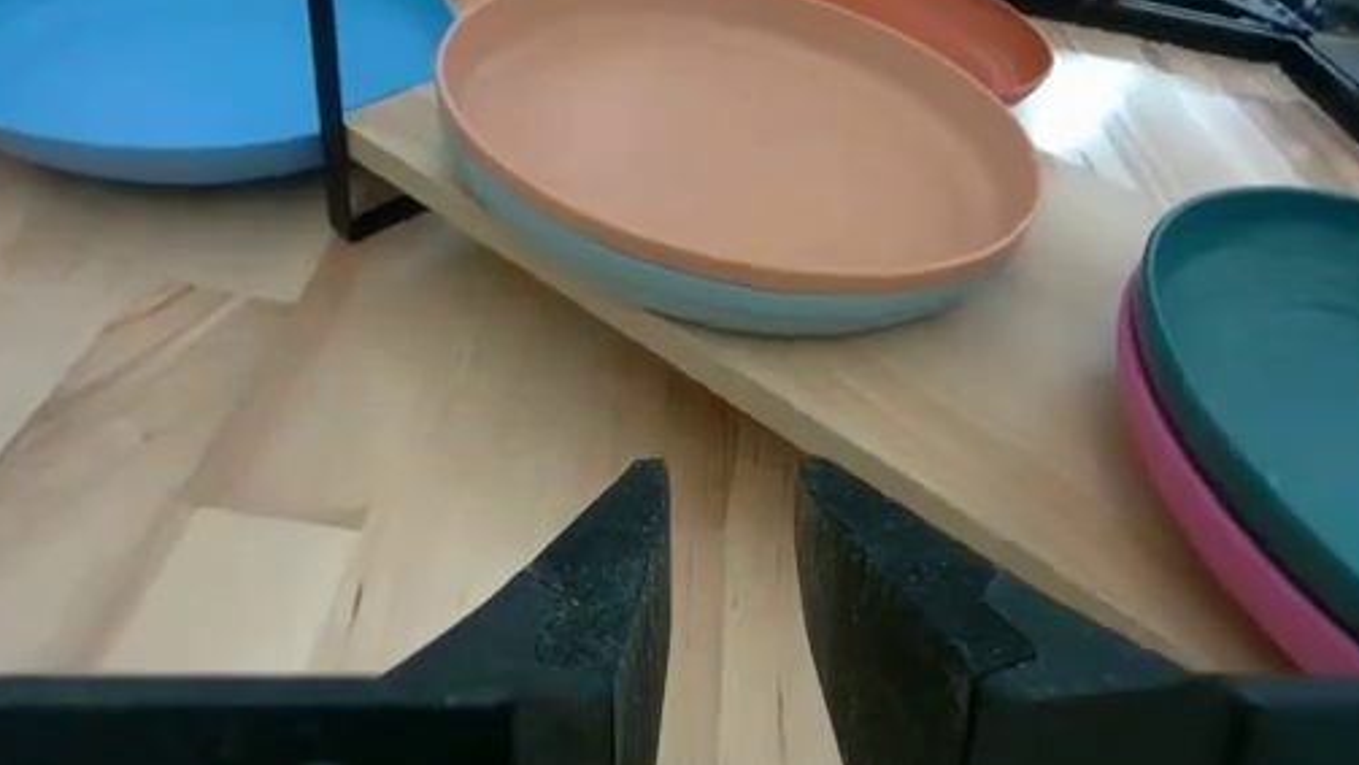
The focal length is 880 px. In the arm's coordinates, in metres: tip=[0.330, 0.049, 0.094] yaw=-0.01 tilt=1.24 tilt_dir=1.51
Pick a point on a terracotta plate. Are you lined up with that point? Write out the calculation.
Terracotta plate: at (733, 120)
Going straight down, the gripper lands: below the image
Gap right in the image ≈ 0.021 m
Gap up in the image ≈ 0.208 m
Image right, in the arm's axes = (cos(yaw), sin(yaw)) = (cos(-0.01), sin(-0.01)) = (1.000, -0.010)
Image up, in the arm's axes = (-sin(yaw), cos(yaw)) = (0.010, 1.000)
Move = gap right × image right + gap up × image up = 0.021 × (1.000, -0.010) + 0.208 × (0.010, 1.000) = (0.023, 0.208) m
Target = tip + move = (0.330, 0.049) + (0.023, 0.208) = (0.353, 0.257) m
Distance to move = √(0.023² + 0.208²) = 0.209 m
Lined up (within 0.02 m)? 0.209 ≥ 0.02, so no
